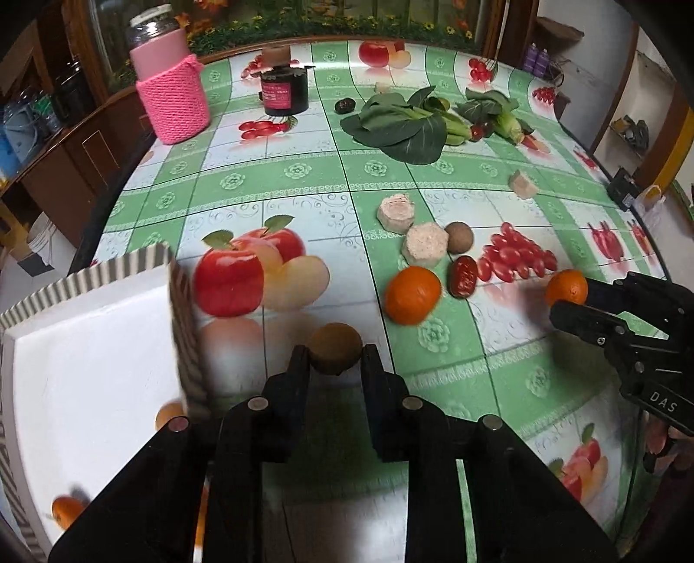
Between the orange at (x=413, y=292) and the small round brown fruit at (x=461, y=237), the object deeper in the scene is the small round brown fruit.
In reality, the orange at (x=413, y=292) is 3.3 cm wide.
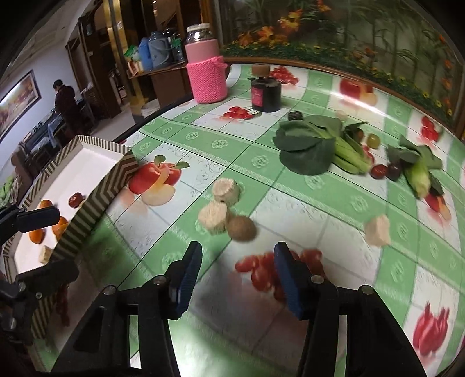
In reality, the small round brown fruit at (x=241, y=228) is 2.4 cm wide.
